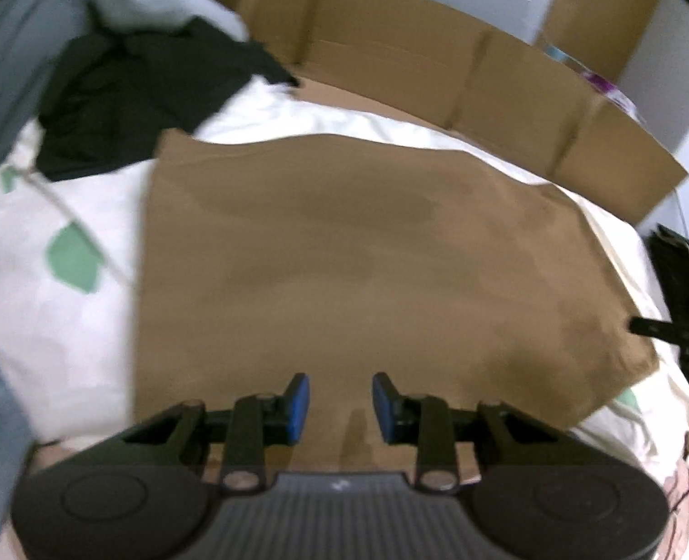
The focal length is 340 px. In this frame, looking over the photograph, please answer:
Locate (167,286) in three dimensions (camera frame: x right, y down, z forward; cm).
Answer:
(-11.9, 0.4, 20.8)

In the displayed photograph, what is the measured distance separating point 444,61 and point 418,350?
1.499 feet

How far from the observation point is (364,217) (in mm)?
294

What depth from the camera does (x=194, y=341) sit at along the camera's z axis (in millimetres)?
193

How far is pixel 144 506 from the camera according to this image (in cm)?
4.4

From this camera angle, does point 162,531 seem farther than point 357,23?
No

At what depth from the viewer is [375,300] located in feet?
0.80

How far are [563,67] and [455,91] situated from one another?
0.19m

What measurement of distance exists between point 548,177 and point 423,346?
0.47 m

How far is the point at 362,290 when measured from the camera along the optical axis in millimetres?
246

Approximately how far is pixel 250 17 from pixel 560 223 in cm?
58.6

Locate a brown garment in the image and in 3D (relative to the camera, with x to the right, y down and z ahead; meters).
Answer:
[344,254], at (0.000, -0.019, 0.261)

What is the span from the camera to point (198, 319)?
7.90 inches

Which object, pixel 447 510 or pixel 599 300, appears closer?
pixel 447 510

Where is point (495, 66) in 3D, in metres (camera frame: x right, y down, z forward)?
(0.231, -0.330, 0.410)

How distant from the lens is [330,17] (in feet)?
1.42

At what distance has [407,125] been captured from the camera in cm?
43.5

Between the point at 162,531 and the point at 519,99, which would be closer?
the point at 162,531
